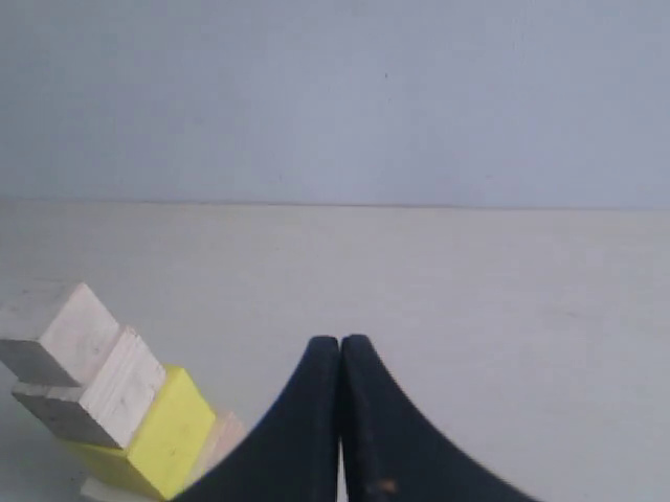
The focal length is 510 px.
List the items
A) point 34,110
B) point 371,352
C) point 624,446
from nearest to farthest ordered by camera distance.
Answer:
1. point 371,352
2. point 624,446
3. point 34,110

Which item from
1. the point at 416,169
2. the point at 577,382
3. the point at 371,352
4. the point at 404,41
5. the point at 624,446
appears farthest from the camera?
the point at 416,169

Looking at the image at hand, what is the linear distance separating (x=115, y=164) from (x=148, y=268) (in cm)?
16.6

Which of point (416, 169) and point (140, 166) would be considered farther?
point (140, 166)

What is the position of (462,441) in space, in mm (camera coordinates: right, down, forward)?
(100, 163, 402)

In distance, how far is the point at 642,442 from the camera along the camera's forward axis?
1.225ft

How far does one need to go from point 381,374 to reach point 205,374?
1.447 feet

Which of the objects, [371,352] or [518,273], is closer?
[371,352]

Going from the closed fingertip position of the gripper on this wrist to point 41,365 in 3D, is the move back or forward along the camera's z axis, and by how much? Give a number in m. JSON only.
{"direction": "forward", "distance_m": 0.137}

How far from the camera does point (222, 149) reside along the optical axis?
629mm

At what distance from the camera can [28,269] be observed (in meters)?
0.698

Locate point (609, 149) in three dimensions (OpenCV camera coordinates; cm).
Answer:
(26.1, -7.7, 49.0)

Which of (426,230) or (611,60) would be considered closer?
(611,60)

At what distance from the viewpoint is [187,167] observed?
672mm

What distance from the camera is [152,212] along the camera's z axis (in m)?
0.738

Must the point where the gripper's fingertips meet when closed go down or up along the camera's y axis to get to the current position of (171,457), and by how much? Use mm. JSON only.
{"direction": "down", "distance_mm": 107}

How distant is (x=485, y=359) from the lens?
1.481 feet

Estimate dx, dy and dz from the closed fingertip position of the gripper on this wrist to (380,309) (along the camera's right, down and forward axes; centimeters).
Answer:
(4.6, 4.5, 39.8)

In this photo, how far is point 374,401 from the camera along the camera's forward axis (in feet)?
0.285

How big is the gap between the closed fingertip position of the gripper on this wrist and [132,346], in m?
0.214

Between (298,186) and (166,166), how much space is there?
18.4 cm

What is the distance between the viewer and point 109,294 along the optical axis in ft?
2.038

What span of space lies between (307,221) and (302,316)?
0.509 ft

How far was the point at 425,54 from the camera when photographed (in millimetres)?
476

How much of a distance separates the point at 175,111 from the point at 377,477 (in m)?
0.598

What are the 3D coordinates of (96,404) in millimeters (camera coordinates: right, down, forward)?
(-124, 91, 273)

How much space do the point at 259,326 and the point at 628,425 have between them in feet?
1.093
